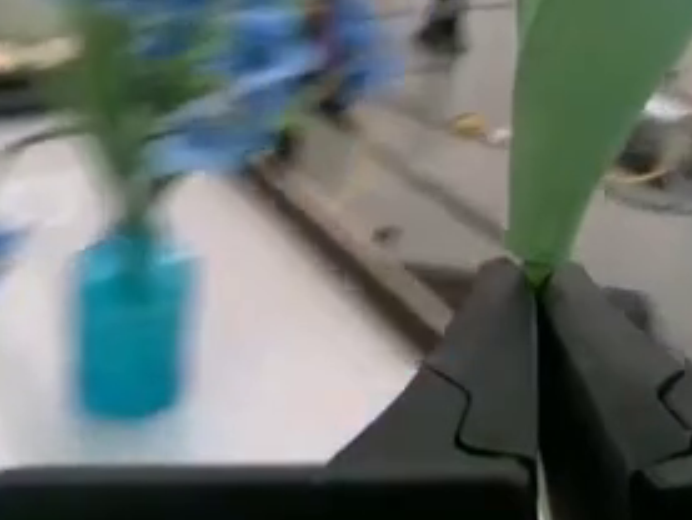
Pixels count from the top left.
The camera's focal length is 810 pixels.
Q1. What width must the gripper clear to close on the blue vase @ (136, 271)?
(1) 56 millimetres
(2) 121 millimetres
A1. 1

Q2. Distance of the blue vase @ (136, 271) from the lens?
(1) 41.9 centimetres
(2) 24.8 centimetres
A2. 1

